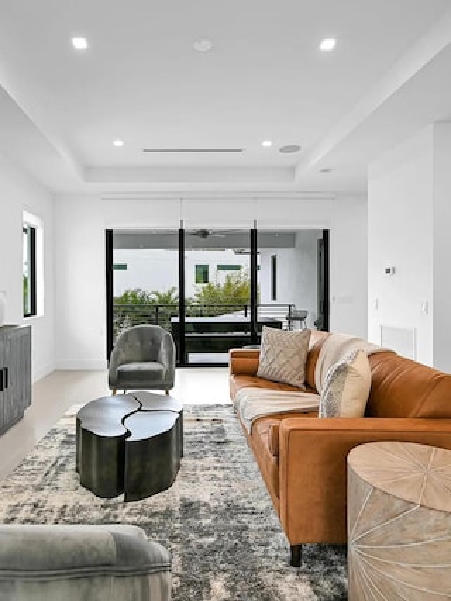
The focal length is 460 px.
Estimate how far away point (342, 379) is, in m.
2.211
